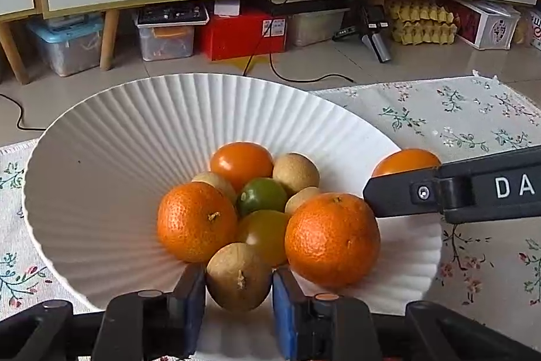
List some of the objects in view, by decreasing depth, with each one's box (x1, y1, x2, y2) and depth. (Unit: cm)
clear plastic storage box: [287, 8, 347, 46]; 121.1 cm
red cardboard box: [200, 10, 286, 60]; 113.0 cm
clear plastic storage box: [138, 26, 194, 61]; 110.7 cm
clear plastic storage box: [28, 13, 104, 77]; 101.3 cm
red tomato: [210, 142, 273, 195]; 23.5 cm
green cherry tomato: [238, 178, 289, 216]; 22.0 cm
green cherry tomato: [237, 210, 290, 267]; 19.9 cm

